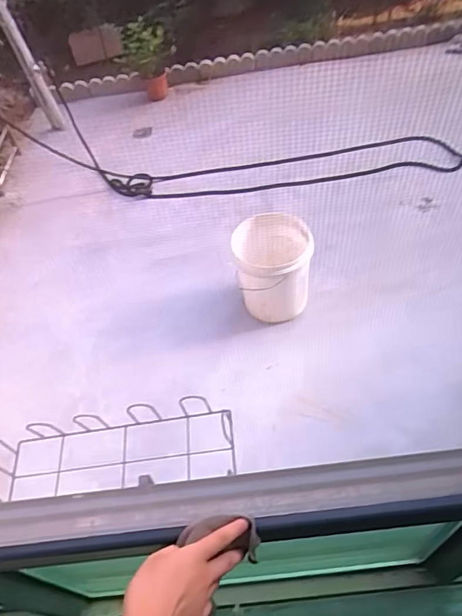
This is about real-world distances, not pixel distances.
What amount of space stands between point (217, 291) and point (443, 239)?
1.125 metres

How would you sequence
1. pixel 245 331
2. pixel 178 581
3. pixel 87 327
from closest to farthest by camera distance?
pixel 178 581, pixel 245 331, pixel 87 327

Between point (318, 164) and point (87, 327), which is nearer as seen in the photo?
point (87, 327)

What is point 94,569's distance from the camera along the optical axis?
1019mm

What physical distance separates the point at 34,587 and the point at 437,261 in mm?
1998

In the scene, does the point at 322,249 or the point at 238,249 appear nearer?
the point at 238,249

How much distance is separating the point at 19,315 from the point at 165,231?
79.7 centimetres

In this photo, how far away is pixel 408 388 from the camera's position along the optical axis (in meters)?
1.694

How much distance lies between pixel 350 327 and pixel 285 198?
2.886ft

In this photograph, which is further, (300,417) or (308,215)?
(308,215)

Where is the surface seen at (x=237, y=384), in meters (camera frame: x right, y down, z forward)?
(0.026, 0.295, 1.814)

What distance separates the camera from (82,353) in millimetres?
2045

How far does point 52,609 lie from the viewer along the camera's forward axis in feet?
2.852

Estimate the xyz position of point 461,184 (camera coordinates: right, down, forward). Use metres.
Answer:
(1.238, -0.664, 2.516)

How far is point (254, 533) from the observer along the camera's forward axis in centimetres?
49.1

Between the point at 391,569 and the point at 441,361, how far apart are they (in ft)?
3.087

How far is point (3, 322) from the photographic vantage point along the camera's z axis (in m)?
2.192

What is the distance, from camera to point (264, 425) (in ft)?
5.517

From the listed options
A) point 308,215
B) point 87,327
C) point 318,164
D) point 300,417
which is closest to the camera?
point 300,417

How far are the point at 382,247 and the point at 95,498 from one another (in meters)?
1.976

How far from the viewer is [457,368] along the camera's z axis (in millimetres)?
1732

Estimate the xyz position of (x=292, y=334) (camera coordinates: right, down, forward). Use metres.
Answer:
(0.249, 0.108, 1.898)

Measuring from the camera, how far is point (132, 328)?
2.112m
